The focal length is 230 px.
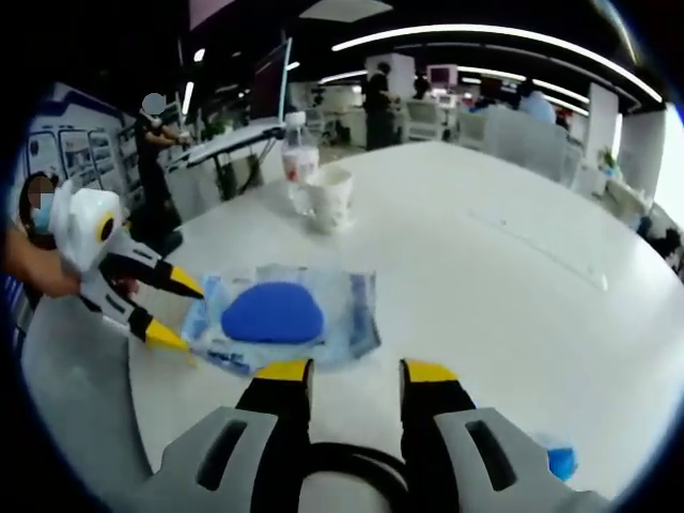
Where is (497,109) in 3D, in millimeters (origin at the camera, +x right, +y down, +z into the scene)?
(726, -751, 764)

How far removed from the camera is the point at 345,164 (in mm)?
614

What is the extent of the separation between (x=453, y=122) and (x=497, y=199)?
7.995ft

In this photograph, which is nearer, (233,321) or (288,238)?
(233,321)

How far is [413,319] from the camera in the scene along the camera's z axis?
8.34 inches

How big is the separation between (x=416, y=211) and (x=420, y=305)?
20.3 cm

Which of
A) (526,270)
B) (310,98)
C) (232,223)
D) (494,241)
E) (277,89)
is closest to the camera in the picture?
(526,270)

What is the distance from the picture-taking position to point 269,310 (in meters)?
0.217

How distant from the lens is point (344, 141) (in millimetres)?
4284

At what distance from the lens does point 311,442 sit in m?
0.127

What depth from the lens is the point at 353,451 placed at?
0.378 ft

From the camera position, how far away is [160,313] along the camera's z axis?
0.225m

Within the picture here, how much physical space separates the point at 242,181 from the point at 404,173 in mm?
1556

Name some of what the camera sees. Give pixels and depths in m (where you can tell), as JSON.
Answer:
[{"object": "pack", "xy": [280, 315], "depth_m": 0.212}, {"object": "black cable coil", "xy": [352, 460]}]

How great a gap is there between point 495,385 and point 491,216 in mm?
309

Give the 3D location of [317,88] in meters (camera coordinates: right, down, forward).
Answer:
(-0.783, -3.988, 4.096)

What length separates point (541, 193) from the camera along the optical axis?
1.464ft

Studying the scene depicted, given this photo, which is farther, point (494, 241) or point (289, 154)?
point (289, 154)
